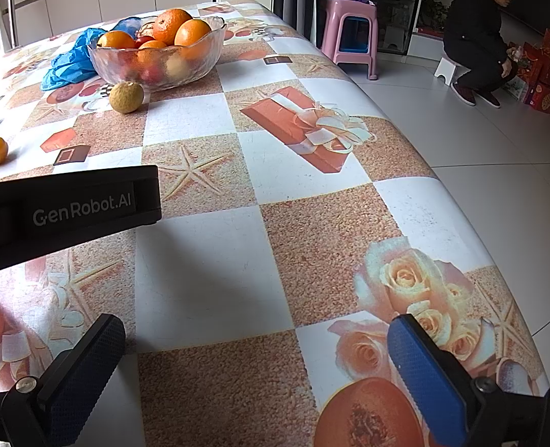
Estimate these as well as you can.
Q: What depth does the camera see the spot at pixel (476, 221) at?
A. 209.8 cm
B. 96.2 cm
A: B
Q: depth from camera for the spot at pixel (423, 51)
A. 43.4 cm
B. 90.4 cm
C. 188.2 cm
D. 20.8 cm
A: C
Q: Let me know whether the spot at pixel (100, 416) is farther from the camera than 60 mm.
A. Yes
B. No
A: A
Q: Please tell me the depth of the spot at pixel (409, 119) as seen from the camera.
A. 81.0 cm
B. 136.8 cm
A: B
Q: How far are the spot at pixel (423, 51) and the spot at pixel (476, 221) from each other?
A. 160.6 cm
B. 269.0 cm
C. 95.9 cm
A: A
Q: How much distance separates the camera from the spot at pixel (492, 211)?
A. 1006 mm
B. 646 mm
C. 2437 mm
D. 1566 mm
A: A
